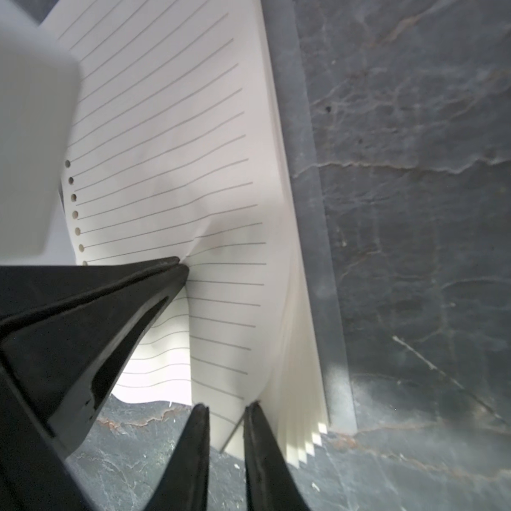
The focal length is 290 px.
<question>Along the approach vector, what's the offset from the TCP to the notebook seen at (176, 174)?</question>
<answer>about 7.1 centimetres</answer>
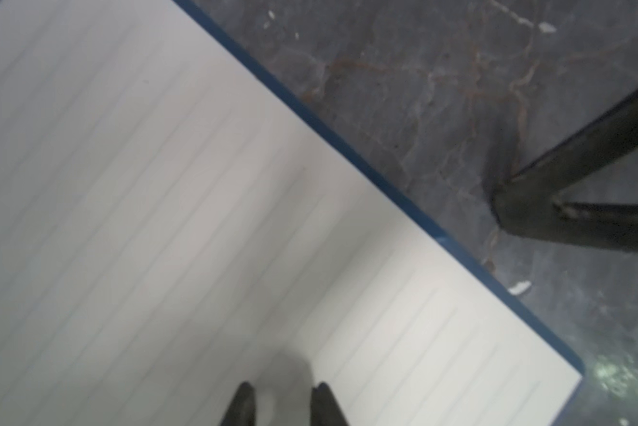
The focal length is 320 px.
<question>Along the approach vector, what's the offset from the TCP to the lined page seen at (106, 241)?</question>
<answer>about 2.0 centimetres</answer>
